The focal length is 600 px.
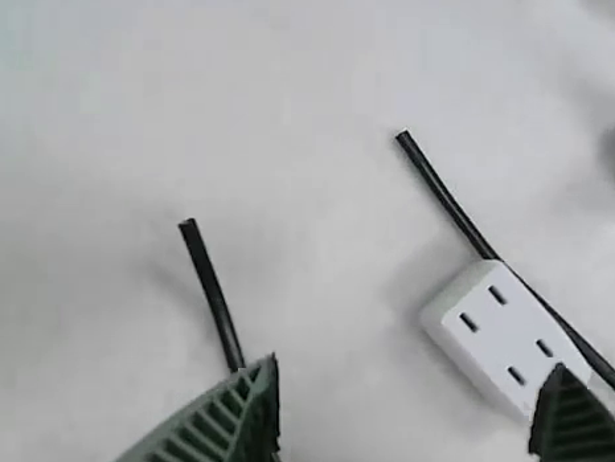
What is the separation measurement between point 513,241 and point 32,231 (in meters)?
0.16

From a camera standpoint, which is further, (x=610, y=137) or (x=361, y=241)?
(x=610, y=137)

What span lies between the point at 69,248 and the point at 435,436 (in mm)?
134

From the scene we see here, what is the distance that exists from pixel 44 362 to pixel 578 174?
193 mm

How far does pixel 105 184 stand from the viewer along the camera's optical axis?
194mm

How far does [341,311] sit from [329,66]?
0.09 m

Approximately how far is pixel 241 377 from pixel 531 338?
11.1 cm

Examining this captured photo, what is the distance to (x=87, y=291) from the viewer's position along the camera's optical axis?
0.614ft

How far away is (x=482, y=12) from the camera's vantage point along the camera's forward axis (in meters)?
0.23

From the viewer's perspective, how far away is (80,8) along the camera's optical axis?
204mm

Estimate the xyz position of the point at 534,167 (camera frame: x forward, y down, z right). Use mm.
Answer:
(218, -23, 82)

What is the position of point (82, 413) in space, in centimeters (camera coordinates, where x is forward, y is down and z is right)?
(18.1, 5.6, -6.9)

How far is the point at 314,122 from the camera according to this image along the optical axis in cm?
20.8

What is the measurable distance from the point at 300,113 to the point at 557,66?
0.10 meters

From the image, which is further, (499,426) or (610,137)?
(610,137)

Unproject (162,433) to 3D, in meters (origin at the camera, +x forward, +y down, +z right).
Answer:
(0.097, 0.033, -0.024)

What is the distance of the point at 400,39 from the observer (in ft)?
0.72

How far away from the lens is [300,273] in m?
0.20

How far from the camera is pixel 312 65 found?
8.34 inches

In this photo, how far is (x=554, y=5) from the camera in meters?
0.23
